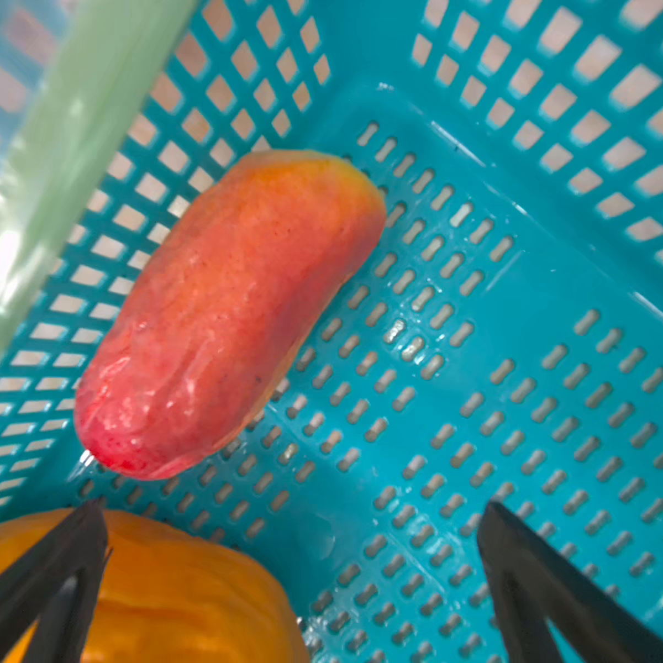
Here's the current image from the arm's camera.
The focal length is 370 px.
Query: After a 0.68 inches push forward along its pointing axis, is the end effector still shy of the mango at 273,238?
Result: Yes
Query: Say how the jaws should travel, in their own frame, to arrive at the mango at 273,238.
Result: Left: 0.3 inches, then up: 2.4 inches, then forward: 1.6 inches
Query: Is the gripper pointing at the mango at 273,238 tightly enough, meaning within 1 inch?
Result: No
